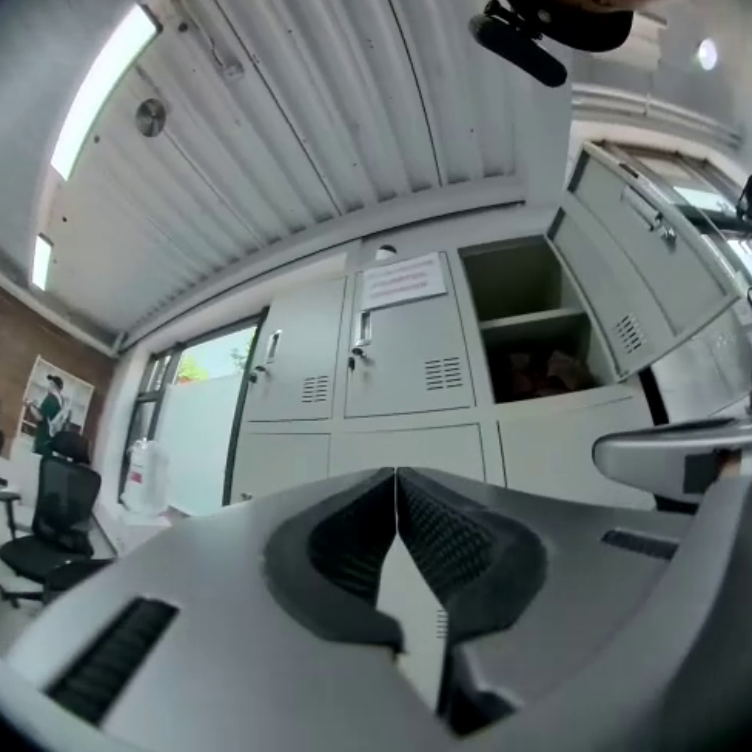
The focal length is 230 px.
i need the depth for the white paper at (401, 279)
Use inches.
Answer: Approximately 22.7 inches.
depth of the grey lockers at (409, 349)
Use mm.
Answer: About 485 millimeters.
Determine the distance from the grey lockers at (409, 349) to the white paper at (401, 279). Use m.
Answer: Estimated: 0.203 meters.
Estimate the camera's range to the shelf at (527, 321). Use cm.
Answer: Its depth is about 49.0 centimeters.
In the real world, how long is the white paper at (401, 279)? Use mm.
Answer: close to 211 millimeters
